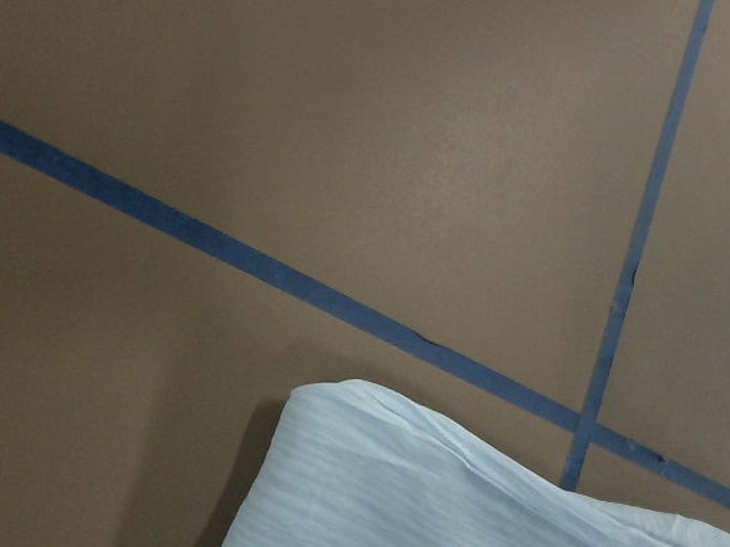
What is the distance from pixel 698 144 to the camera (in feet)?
1.133

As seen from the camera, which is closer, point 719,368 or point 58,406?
point 58,406

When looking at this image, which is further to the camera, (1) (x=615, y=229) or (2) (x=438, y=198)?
(1) (x=615, y=229)

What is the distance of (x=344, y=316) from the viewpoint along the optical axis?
255mm

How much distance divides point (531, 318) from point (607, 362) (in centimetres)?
4.9

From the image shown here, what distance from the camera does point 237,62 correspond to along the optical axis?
24.6 centimetres

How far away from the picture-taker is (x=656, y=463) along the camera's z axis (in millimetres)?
314

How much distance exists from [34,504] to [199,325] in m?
0.079

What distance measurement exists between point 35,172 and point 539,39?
0.233 meters

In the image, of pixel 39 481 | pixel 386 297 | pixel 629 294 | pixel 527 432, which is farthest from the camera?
pixel 629 294

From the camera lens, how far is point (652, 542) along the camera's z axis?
0.972 ft

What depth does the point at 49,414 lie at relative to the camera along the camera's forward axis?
0.210 metres

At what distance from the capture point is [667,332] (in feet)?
1.063

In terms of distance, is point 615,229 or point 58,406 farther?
point 615,229

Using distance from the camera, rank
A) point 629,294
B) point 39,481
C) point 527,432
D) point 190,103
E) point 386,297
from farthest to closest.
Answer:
1. point 629,294
2. point 527,432
3. point 386,297
4. point 190,103
5. point 39,481

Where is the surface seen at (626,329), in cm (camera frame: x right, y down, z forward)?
(12.9, 2.8, 31.3)

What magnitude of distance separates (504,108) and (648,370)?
0.486ft

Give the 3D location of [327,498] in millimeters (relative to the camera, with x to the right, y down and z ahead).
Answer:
(-14, 84, 235)

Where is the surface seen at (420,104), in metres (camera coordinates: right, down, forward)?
(0.024, -0.074, 0.277)

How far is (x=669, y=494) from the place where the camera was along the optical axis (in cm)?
31.5

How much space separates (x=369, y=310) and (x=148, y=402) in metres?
0.092

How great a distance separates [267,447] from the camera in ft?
0.782
